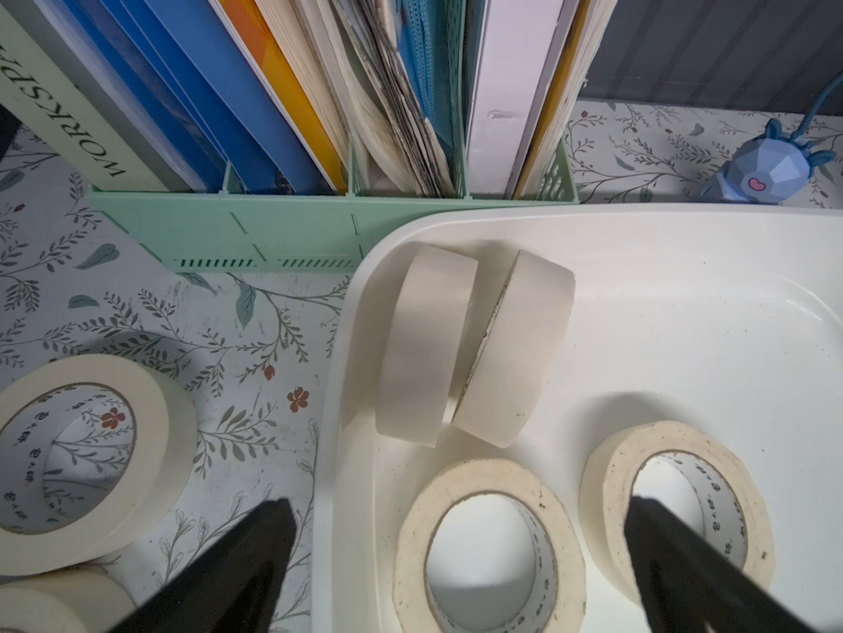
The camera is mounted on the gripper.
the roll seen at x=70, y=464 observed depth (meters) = 0.242
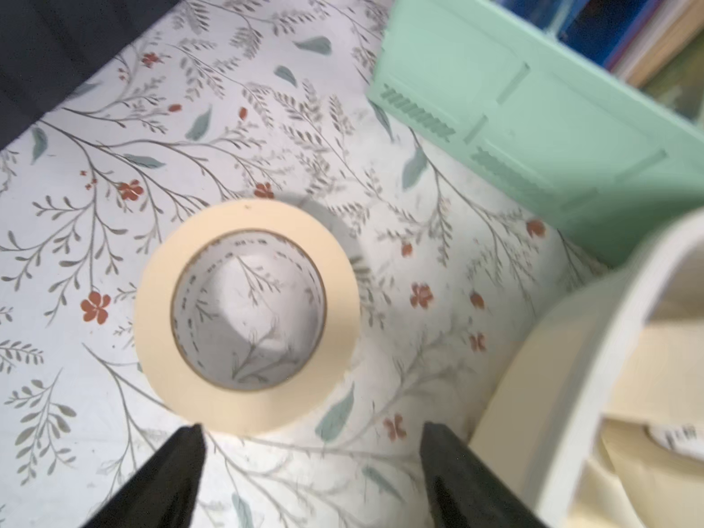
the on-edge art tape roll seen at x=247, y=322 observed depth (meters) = 0.190
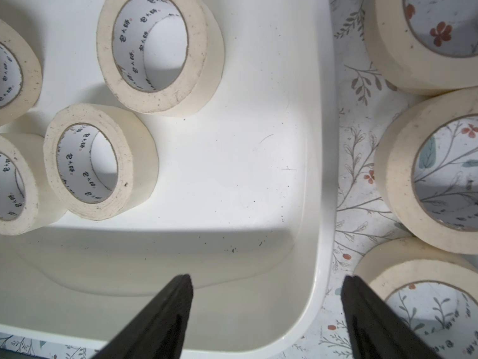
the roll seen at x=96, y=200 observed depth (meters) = 0.241
